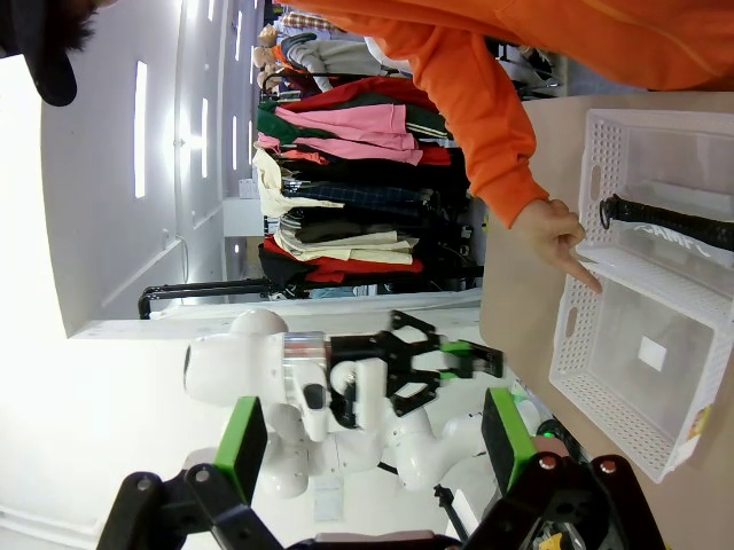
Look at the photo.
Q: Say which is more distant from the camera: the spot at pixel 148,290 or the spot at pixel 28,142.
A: The spot at pixel 148,290.
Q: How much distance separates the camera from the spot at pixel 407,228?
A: ~2.15 metres.
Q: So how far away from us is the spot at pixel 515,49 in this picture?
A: ~1.81 metres.
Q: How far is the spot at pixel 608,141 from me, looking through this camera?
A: ~0.51 metres.
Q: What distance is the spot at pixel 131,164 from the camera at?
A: ~2.75 metres.
